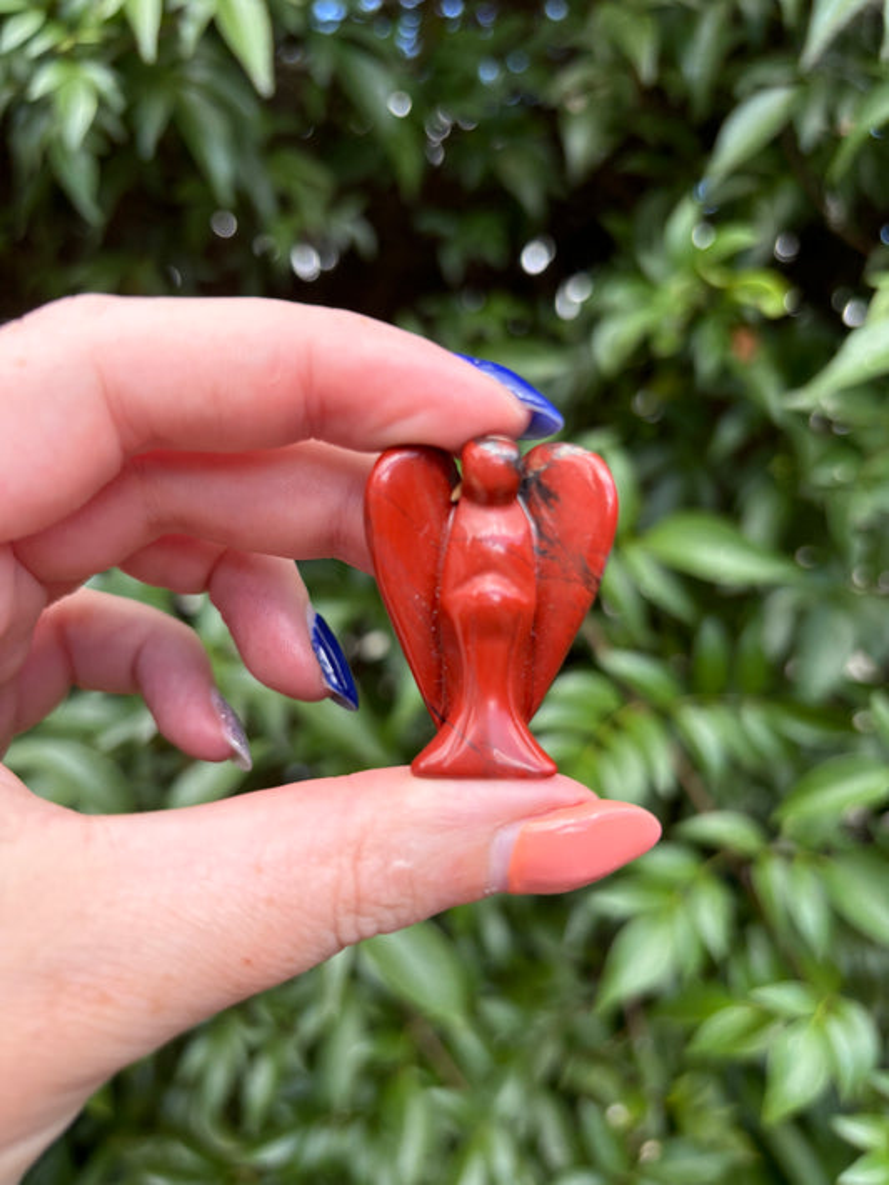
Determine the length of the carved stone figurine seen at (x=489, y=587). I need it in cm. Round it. approximately 4 cm
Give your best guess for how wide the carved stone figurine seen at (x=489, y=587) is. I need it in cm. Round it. approximately 3 cm
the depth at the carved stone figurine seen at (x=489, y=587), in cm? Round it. approximately 16 cm
